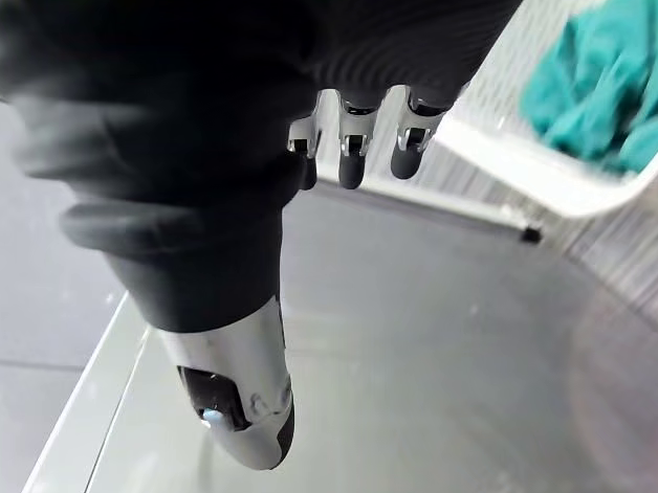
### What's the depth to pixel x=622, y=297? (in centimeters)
around 58.4cm

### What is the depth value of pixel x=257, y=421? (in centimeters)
around 7.2cm

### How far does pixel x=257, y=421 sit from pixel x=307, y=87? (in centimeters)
around 7.1cm

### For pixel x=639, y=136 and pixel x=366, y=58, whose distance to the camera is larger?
pixel x=639, y=136

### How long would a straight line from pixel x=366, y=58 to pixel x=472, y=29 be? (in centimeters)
around 2.1cm

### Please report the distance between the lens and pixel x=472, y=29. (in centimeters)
around 6.3cm

